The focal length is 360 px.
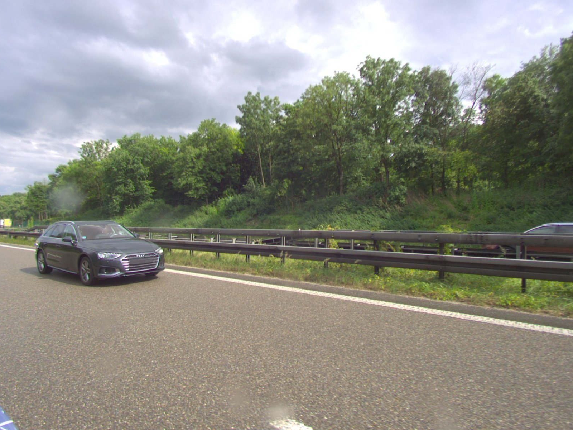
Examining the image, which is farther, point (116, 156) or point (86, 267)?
point (116, 156)

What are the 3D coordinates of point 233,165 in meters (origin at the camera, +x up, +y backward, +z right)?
(8.16, -60.39, -9.12)

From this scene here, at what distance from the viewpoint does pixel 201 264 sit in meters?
10.7

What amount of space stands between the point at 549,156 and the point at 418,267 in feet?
94.7

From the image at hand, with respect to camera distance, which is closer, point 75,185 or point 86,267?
point 86,267

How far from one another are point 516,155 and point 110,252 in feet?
127

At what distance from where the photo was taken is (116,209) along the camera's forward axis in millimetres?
64017

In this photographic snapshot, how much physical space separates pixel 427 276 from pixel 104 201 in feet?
227

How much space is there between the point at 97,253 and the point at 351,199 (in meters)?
33.0

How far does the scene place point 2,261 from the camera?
12.4 meters

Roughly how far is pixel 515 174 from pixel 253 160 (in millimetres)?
38610

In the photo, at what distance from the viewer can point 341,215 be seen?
37538mm

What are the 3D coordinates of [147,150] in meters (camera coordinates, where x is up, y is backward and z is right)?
(12.16, -67.44, -27.04)

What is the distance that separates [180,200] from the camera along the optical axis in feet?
234

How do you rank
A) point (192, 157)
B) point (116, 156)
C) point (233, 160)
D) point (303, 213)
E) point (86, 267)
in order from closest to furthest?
point (86, 267)
point (303, 213)
point (192, 157)
point (233, 160)
point (116, 156)

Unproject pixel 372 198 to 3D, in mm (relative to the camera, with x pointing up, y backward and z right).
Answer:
(1652, -38354, 8954)

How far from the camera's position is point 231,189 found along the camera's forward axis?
212ft

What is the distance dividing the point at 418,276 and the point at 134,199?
70.8 meters

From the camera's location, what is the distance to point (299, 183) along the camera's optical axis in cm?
4369

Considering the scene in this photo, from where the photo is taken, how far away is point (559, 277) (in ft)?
19.4

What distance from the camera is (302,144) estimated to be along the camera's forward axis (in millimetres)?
40817

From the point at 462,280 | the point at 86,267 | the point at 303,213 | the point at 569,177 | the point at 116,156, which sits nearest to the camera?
the point at 462,280
